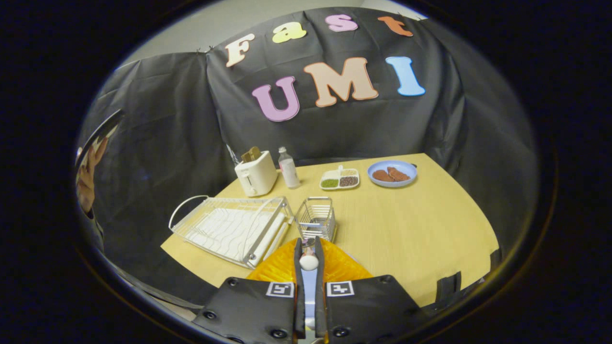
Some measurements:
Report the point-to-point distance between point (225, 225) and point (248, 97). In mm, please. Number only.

885

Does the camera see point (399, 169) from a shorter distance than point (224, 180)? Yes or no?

Yes

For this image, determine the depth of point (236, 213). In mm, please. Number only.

555

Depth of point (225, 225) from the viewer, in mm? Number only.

498

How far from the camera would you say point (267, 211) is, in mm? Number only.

535

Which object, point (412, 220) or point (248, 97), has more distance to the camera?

point (248, 97)

